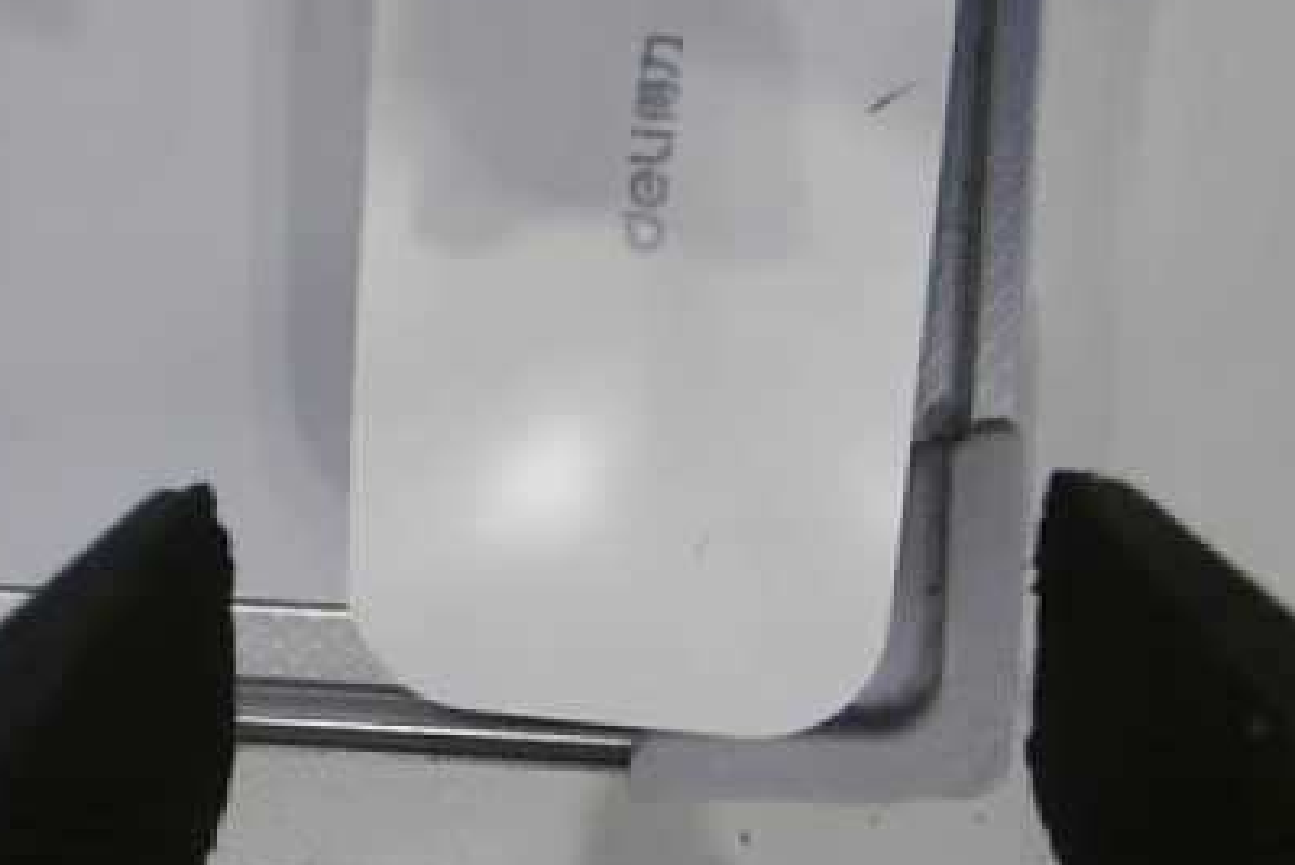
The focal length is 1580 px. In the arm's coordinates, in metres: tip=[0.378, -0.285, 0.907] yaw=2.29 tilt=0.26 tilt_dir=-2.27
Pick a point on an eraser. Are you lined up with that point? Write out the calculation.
Eraser: pixel (649, 118)
Where the gripper would land: (633, 409)
Offset right in the image ≈ 0.002 m
Offset up in the image ≈ 0.031 m
Image right, in the arm's axes = (cos(yaw), sin(yaw)) = (cos(2.29), sin(2.29)) = (-0.659, 0.752)
Image up, in the arm's axes = (-sin(yaw), cos(yaw)) = (-0.752, -0.659)
Move = offset right × image right + offset up × image up = 0.002 × (-0.659, 0.752) + 0.031 × (-0.752, -0.659) = (-0.025, -0.019) m
Goal = tip + move = (0.378, -0.285) + (-0.025, -0.019) = (0.353, -0.304) m
Distance to move = √((-0.025)² + (-0.019)²) = 0.031 m
Lined up (within 0.02 m)? 0.031 ≥ 0.02, so no
